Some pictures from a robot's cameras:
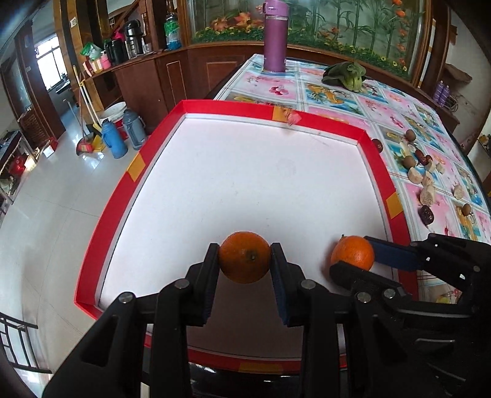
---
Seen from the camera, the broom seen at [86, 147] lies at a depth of 134 centimeters.
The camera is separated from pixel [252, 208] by 16 centimeters.
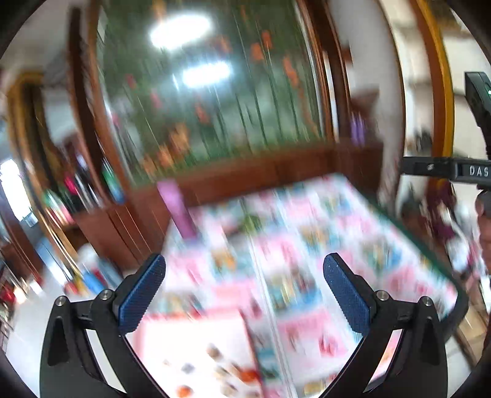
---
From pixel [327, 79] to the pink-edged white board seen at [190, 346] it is 187 centimeters.
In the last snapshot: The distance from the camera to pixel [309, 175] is 149 centimeters.
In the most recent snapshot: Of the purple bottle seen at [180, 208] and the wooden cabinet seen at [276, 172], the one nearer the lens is the purple bottle.
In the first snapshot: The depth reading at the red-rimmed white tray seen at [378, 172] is 18 centimeters.
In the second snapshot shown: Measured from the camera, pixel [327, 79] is 126 centimeters away.
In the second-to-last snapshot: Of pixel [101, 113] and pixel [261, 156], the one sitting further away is pixel [101, 113].
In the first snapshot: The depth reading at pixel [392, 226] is 15 centimeters.
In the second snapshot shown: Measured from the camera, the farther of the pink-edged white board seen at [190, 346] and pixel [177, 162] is pixel [177, 162].
